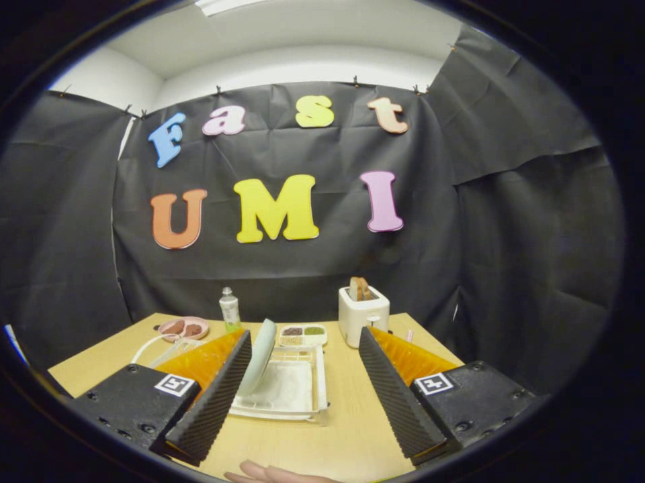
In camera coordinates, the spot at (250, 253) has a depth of 87 centimetres.
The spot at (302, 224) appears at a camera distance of 90 centimetres.
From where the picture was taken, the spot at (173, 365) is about 7 centimetres away.
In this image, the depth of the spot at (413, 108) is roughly 93 centimetres.
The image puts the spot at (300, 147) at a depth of 89 centimetres.
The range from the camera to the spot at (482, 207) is 75 centimetres.
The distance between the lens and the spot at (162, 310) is 80 centimetres.
